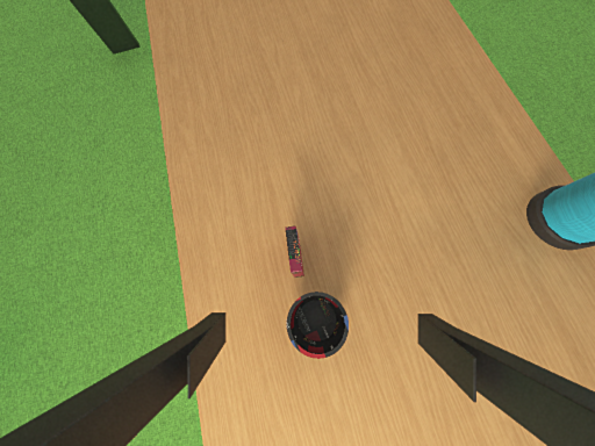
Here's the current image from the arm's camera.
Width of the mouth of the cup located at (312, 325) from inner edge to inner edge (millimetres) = 60 mm
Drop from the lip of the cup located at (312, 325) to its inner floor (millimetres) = 58 mm
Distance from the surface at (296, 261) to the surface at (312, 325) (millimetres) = 99 mm
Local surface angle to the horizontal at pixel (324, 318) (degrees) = 0 degrees
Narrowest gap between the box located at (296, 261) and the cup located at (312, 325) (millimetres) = 25 mm
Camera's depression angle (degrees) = 72 degrees
